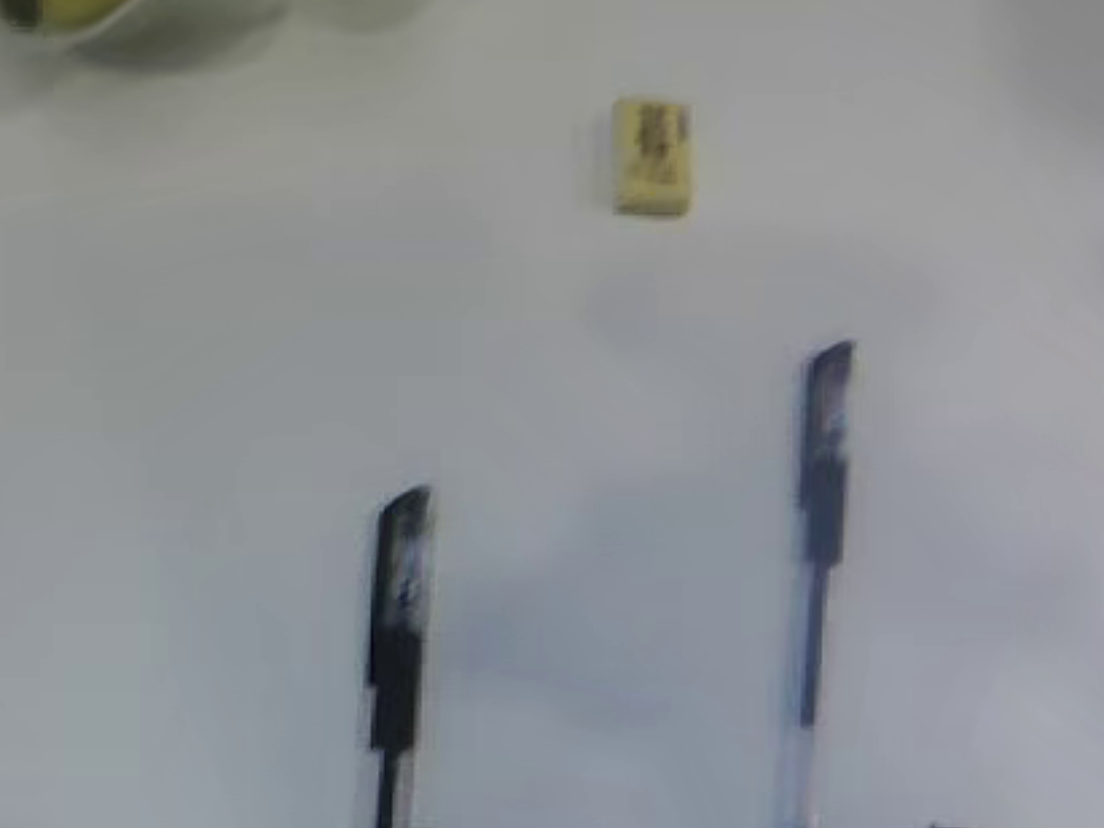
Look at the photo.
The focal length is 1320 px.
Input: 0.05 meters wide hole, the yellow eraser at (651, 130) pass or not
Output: Yes
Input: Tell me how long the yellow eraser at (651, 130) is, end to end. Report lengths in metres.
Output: Probably 0.035 meters.
